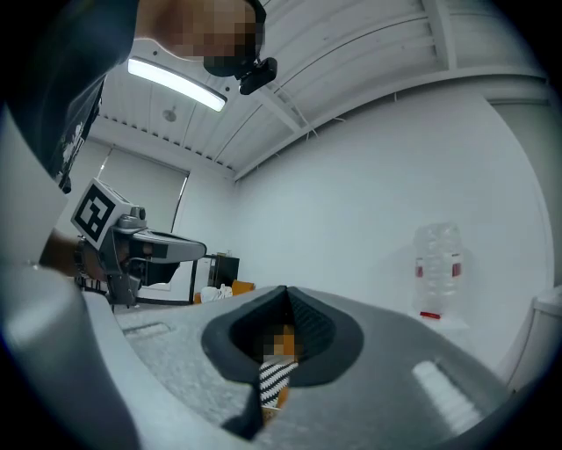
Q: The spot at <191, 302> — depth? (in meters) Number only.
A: 1.5
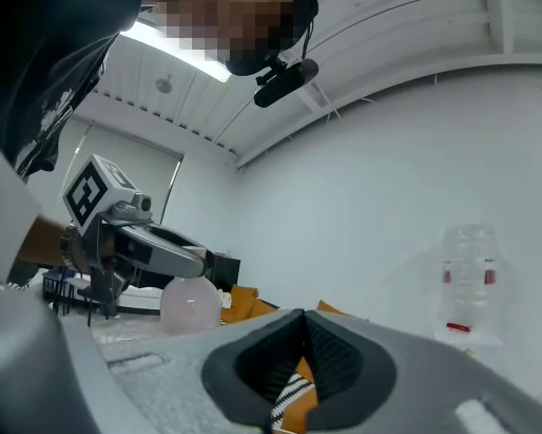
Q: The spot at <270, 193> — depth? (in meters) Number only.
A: 2.3
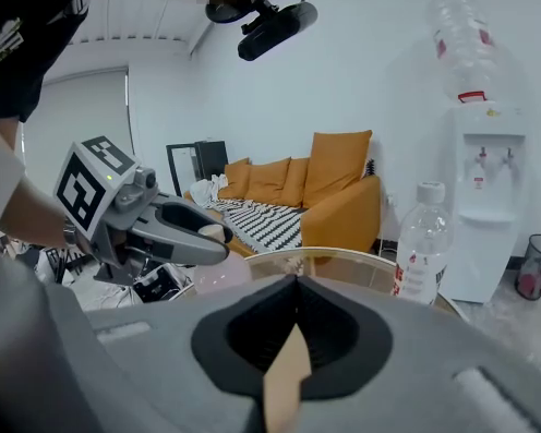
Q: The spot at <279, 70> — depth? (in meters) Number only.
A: 1.1
